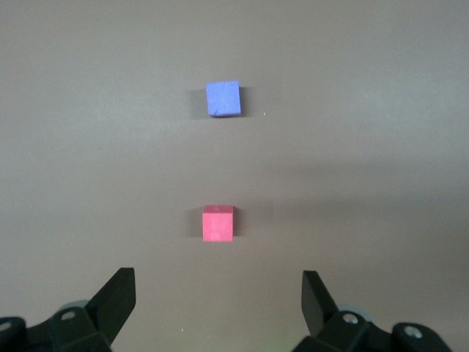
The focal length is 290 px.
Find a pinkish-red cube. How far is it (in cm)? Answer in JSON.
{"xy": [218, 223], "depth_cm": 57.0}
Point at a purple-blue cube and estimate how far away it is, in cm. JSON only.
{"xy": [223, 98], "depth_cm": 53.3}
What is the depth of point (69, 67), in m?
0.58
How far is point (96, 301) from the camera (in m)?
0.12
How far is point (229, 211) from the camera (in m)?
0.58
